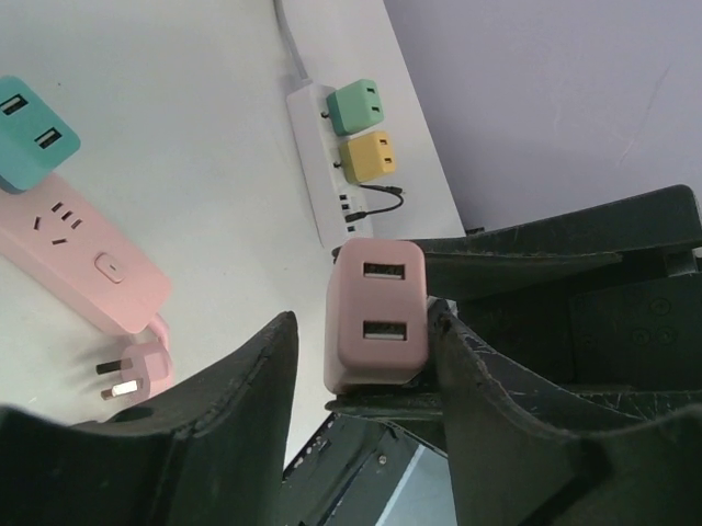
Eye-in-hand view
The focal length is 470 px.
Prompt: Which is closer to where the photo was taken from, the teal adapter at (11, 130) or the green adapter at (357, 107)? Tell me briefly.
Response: Looks like the teal adapter.

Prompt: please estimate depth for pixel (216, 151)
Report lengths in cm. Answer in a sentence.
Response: I'd say 38.6 cm.

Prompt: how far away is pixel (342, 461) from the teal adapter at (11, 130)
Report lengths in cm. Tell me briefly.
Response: Close to 36.3 cm.

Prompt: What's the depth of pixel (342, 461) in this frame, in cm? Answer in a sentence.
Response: It's about 44.0 cm away.

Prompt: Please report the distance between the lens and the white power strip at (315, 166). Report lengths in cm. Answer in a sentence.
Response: The depth is 45.7 cm.

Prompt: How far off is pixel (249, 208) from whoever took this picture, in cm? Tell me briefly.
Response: Close to 40.4 cm.

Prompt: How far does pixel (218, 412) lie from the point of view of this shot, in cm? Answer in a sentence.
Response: That's 7.4 cm.

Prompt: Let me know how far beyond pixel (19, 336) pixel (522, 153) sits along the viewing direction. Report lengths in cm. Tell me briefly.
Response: By about 43.5 cm.

